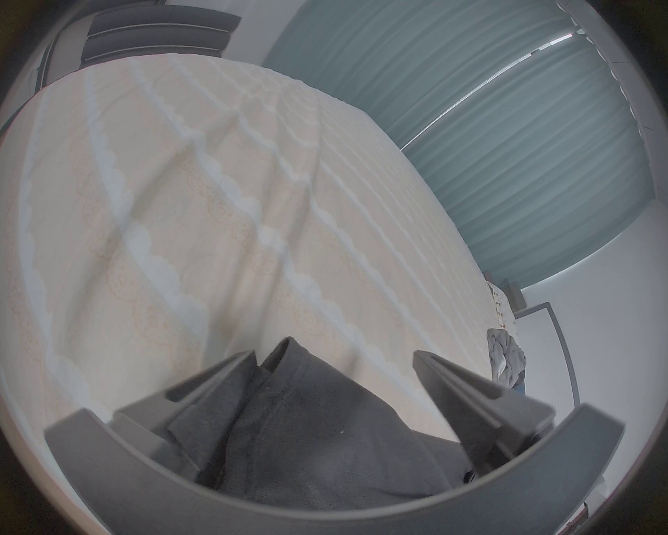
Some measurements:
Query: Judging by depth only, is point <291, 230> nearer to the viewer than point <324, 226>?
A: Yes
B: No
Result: A
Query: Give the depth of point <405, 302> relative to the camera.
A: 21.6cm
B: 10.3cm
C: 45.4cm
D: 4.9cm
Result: A
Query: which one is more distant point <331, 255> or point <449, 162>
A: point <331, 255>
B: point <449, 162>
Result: B
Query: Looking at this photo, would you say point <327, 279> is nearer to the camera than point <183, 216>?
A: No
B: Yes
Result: A
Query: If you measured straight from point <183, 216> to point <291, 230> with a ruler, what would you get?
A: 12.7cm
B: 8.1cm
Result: B
